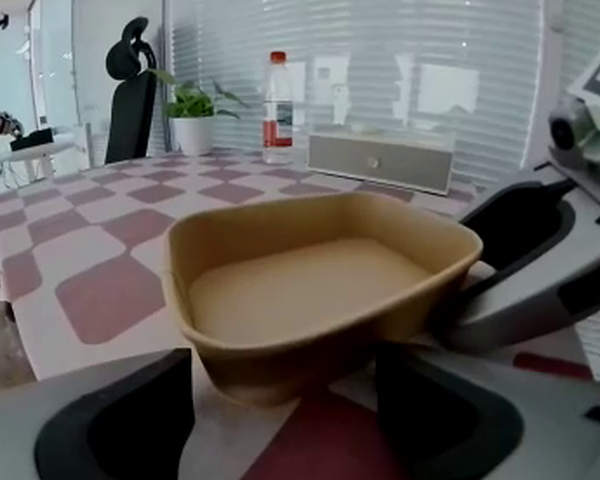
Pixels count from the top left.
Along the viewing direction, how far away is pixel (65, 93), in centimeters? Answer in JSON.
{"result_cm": 129.6}
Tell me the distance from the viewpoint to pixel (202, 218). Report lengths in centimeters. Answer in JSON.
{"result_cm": 16.0}
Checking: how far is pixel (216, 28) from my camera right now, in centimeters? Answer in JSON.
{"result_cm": 63.7}
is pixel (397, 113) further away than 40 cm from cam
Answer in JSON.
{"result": true}
